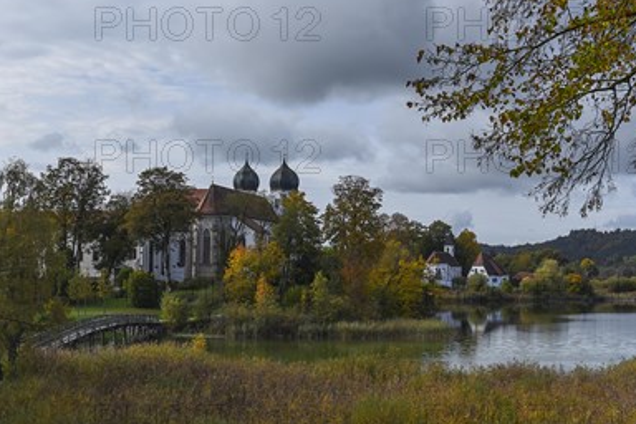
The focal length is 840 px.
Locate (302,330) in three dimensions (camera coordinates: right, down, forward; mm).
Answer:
(-1043, 7665, 54757)

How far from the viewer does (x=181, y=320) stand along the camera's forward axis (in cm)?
5660

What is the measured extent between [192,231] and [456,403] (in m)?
61.8

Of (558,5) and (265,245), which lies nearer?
(558,5)

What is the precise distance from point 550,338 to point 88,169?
121ft

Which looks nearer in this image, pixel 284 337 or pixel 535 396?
pixel 535 396

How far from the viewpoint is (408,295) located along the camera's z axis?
6298cm

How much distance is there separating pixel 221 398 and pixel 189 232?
58631mm

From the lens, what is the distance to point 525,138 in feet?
25.1

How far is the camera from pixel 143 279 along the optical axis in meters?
66.4

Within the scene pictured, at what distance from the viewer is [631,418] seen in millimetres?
15644

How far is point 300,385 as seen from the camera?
20.3m

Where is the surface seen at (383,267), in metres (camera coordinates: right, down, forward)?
(4.75, 4.06, 62.35)

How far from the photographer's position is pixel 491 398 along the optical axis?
55.5 ft

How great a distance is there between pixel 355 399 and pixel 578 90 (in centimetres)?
1070

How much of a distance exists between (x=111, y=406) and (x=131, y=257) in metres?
61.3

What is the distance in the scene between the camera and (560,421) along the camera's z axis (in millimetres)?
14829

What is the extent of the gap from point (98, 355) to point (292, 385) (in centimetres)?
1006

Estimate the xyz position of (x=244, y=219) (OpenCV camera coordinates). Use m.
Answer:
(-6.82, 0.69, 77.60)

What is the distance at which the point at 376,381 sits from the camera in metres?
21.2

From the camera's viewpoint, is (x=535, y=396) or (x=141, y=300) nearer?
(x=535, y=396)

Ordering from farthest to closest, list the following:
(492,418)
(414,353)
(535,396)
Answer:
(414,353)
(535,396)
(492,418)

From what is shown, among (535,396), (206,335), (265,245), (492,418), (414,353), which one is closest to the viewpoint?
(492,418)
